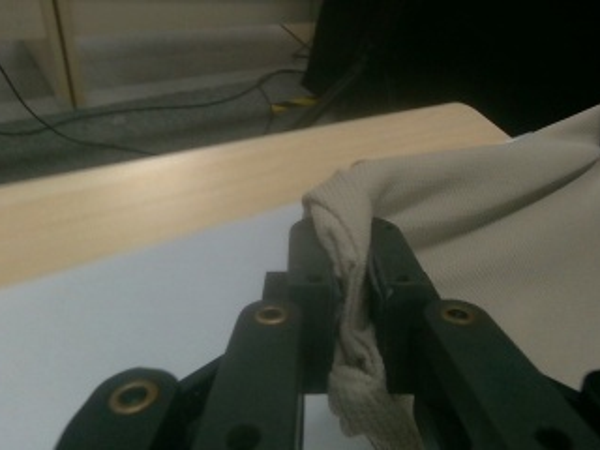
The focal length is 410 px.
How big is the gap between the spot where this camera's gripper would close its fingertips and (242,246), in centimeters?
17.4

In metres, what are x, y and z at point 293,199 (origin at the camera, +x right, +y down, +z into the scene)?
(-0.006, -0.022, 0.353)

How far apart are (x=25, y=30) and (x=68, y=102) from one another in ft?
0.786

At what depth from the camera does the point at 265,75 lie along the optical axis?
1752 mm

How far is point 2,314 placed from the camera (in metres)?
0.213

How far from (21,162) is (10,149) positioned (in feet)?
0.209

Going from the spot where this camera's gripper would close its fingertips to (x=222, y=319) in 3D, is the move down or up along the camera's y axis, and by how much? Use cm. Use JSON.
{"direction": "down", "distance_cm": 4.8}

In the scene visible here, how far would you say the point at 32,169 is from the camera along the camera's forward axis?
1.118 m

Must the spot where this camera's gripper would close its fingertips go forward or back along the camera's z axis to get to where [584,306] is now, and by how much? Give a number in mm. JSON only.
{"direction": "forward", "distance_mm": 36}

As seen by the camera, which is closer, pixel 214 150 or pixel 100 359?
pixel 100 359

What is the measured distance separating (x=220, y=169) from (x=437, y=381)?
31.6 cm

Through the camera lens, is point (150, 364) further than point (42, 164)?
No

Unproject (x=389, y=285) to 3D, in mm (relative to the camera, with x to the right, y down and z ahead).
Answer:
(17, 12, 77)

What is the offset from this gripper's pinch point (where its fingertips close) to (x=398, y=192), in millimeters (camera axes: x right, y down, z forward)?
(21, -18, 17)

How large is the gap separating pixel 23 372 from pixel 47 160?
1.145m

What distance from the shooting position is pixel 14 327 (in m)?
0.209

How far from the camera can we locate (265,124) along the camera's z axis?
153.1 centimetres

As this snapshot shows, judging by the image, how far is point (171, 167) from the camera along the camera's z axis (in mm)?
344

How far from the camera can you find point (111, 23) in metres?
1.235

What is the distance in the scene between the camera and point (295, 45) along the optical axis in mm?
2019

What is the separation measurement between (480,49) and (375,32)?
0.387m

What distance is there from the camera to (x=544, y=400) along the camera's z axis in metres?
0.050

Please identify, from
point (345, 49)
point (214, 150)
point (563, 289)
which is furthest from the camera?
point (345, 49)

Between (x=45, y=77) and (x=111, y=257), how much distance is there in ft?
4.769

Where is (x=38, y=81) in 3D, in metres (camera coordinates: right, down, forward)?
(-0.881, -0.483, 1.365)

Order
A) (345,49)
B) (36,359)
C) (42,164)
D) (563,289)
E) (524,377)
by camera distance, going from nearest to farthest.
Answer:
(524,377)
(563,289)
(36,359)
(42,164)
(345,49)

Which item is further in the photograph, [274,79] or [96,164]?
[274,79]
